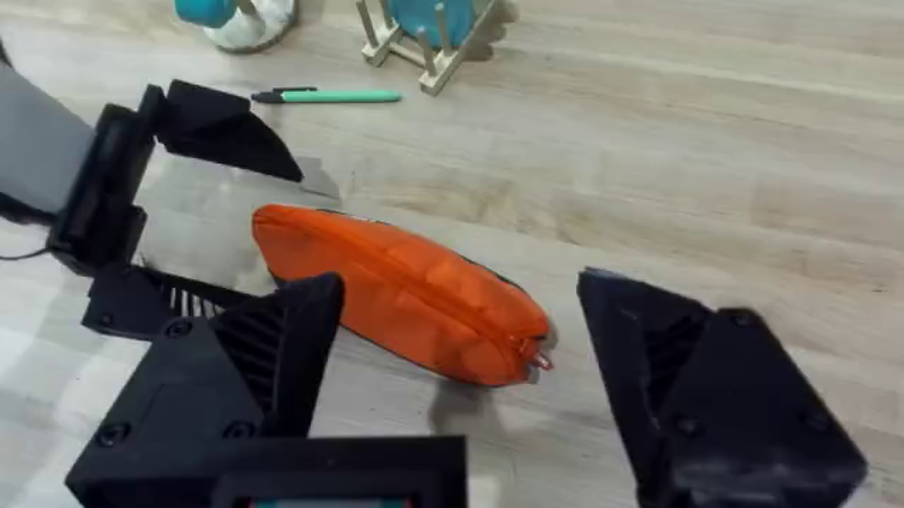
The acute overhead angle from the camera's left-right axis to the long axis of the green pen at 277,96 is 4°.
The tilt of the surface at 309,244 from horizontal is 58°.
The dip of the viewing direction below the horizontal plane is 71°.
